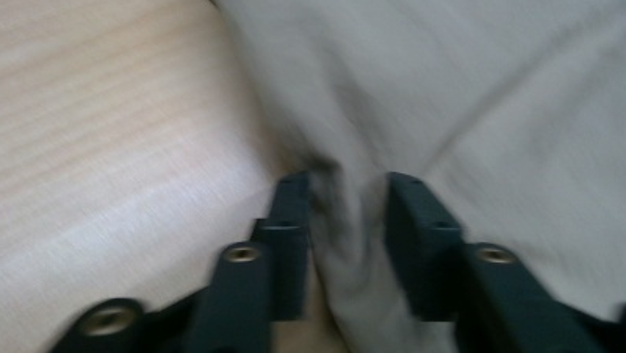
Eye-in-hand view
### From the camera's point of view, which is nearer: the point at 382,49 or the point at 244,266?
the point at 244,266

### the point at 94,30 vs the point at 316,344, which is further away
the point at 94,30

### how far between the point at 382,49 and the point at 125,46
102 mm

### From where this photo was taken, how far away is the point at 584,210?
117 mm

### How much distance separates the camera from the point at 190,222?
110 mm

